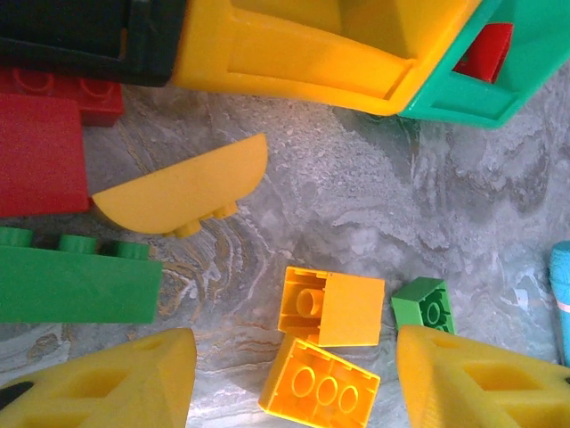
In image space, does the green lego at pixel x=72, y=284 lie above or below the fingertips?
above

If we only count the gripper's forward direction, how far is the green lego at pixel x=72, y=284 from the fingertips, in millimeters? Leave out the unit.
9

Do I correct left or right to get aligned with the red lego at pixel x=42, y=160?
left

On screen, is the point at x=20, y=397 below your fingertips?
yes

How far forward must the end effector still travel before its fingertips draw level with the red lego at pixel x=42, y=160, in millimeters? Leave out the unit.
20

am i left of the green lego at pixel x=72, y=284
no

